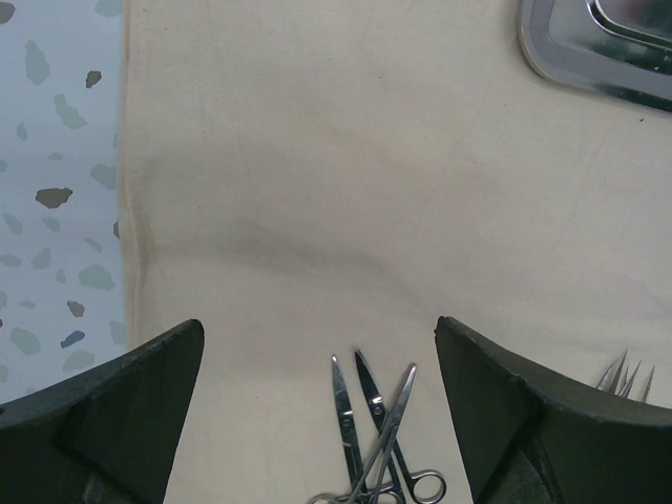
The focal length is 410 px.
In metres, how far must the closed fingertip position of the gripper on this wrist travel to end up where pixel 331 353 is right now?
0.113

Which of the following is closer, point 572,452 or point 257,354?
point 572,452

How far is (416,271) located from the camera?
0.806 feet

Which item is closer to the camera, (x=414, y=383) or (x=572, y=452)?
(x=572, y=452)

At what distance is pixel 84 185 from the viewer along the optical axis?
22.2 cm

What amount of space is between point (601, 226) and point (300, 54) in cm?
20.3

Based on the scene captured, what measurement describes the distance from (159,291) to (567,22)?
27.0 cm

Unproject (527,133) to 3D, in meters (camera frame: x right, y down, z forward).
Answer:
(0.105, -0.069, 0.231)

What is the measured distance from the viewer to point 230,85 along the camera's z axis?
212 millimetres

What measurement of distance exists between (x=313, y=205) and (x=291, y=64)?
0.074 meters

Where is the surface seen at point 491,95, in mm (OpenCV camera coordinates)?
(82, -88, 224)

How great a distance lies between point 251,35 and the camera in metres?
0.207

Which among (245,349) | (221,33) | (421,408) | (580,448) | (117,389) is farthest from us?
(421,408)

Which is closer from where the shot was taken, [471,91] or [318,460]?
[471,91]

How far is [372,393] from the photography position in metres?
0.265

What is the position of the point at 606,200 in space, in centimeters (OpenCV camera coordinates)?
(15.9, -3.3, 24.4)

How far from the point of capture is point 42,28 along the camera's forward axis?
0.203 meters

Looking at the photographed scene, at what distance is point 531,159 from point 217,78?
0.179 m

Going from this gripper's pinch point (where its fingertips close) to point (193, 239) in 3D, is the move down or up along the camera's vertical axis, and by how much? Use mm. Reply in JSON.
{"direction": "up", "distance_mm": 33}

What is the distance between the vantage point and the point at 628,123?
23.4 cm

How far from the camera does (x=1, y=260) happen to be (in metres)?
0.229

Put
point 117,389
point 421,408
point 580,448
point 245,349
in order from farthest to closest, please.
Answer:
point 421,408 > point 245,349 > point 117,389 > point 580,448

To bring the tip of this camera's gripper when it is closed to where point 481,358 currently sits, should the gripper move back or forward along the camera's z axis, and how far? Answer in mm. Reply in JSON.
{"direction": "back", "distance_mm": 45}

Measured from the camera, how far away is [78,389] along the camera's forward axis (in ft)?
0.278

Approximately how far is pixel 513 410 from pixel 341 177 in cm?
16.6

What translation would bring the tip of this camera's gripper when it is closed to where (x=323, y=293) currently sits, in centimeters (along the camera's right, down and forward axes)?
(-0.3, -0.2, 9.7)

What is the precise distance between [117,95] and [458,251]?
207mm
